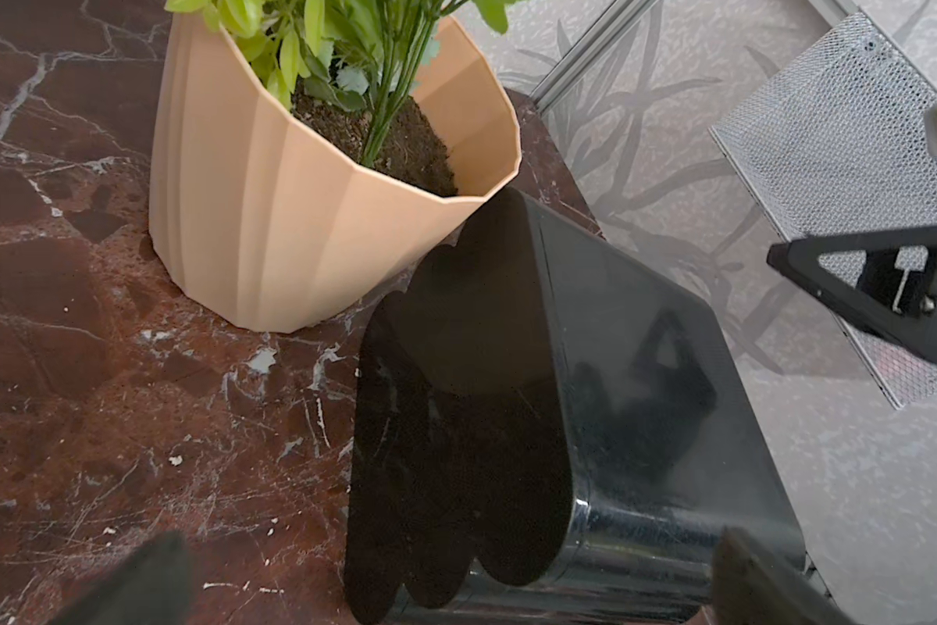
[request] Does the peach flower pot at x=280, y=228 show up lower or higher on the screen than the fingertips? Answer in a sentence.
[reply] In the shot, the peach flower pot at x=280, y=228 appears higher than the fingertips.
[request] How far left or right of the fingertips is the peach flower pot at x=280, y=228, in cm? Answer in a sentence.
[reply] The sideways correction needed to align the end effector with the peach flower pot is 8.1cm left.
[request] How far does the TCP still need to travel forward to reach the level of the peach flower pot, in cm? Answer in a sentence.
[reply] The forward distance from the fingertips along the gripper's pointing direction to the peach flower pot is 17.3cm.
